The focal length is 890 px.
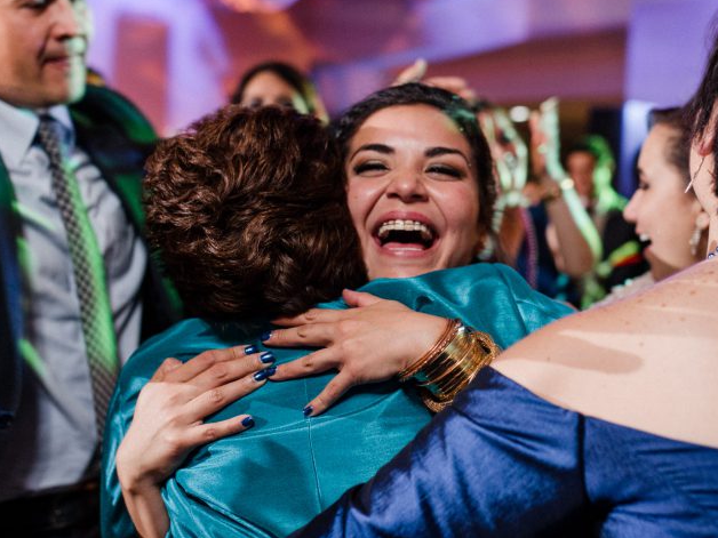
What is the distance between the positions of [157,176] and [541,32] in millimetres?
7301

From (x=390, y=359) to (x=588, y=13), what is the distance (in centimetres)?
723

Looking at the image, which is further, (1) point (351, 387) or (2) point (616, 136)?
(2) point (616, 136)

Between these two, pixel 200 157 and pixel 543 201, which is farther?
pixel 543 201

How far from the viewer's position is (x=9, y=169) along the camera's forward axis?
78.2 inches

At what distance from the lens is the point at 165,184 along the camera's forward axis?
4.45ft

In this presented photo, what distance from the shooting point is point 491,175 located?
1.77 metres

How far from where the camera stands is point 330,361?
4.01 feet

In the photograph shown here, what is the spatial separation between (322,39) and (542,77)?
225 centimetres

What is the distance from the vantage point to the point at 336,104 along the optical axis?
9.06 metres

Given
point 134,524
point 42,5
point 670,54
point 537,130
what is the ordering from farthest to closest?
point 670,54, point 537,130, point 42,5, point 134,524

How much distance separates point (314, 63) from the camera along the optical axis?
909 cm

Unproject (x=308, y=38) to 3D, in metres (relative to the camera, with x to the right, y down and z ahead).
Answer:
(-0.51, -2.33, 8.96)

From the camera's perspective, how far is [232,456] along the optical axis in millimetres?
1215

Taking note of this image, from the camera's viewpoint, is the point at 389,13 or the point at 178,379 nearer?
the point at 178,379

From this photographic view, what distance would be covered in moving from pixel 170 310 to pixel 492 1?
271 inches

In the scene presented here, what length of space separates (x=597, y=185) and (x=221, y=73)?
462cm

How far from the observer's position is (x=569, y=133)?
8.33m

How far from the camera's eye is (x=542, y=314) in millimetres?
1324

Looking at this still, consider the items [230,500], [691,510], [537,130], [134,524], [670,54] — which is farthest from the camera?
[670,54]

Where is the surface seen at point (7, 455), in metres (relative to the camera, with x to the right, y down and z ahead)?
(-0.72, 0.38, 1.89)

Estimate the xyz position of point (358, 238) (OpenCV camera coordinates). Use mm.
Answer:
(-1, -50, 1455)

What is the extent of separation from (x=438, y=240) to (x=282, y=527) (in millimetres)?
655
